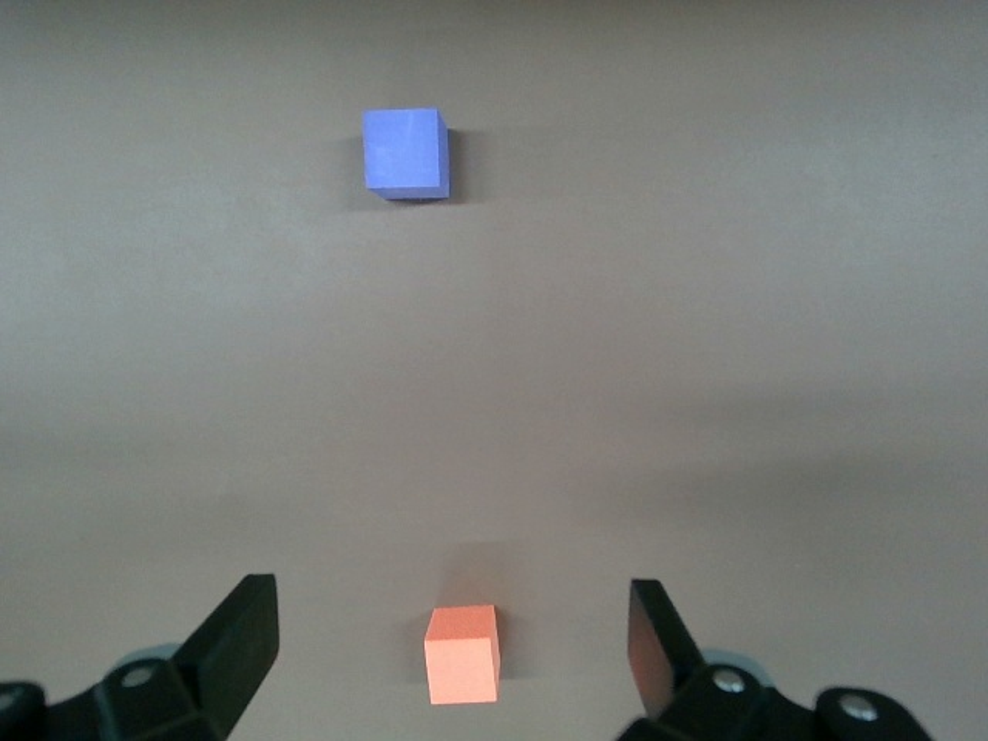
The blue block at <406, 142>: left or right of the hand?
The lateral correction needed for the blue block at <406, 142> is to the left.
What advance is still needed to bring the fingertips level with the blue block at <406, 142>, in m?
Moving straight along its axis, the tool tip reaches the level of the blue block at <406, 142> after 0.330 m.
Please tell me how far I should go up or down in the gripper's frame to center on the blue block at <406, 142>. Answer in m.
The up/down offset of the blue block at <406, 142> from the tool axis, in the tool frame, is 0.204 m up.
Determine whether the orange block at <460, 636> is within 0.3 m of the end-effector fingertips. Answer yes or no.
No
